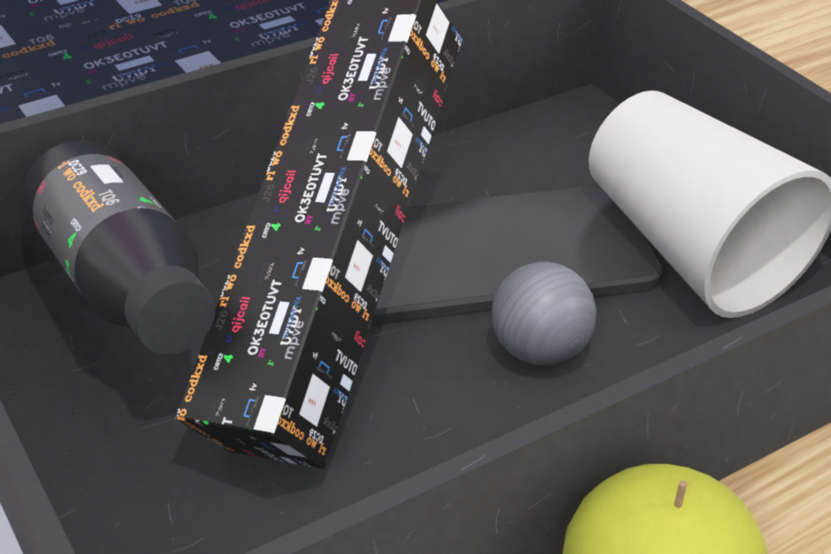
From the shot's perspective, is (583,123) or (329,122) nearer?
(329,122)

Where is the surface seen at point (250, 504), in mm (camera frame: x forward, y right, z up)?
(454, -61, -84)

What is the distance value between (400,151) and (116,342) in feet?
0.486

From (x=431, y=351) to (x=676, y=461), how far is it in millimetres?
121

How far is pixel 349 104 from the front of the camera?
478mm

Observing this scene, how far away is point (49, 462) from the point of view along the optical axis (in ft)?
1.536

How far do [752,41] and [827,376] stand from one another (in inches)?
12.69

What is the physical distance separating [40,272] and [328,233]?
0.172 m

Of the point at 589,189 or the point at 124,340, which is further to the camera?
the point at 589,189

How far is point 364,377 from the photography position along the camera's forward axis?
19.92 inches

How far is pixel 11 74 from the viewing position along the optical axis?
238.8 cm

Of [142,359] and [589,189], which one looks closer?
[142,359]

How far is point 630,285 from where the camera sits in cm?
54.6

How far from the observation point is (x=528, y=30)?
0.638 meters

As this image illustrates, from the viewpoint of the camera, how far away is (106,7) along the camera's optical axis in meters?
2.602

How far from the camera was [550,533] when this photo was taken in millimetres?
424

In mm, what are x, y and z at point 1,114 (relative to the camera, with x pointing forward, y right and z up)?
(2277, -768, 301)
